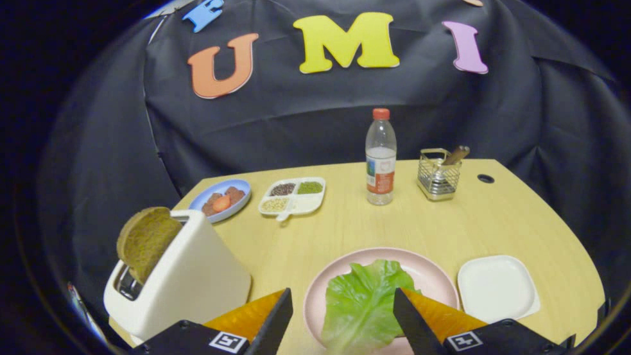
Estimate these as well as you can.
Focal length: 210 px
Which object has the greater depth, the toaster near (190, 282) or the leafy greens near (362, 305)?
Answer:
leafy greens
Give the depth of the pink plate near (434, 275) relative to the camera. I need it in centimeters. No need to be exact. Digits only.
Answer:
23
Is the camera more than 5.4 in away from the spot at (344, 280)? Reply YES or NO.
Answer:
YES
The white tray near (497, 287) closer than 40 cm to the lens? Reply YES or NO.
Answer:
YES
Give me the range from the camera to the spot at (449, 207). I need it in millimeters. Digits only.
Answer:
394
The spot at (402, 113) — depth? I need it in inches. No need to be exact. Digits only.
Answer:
27
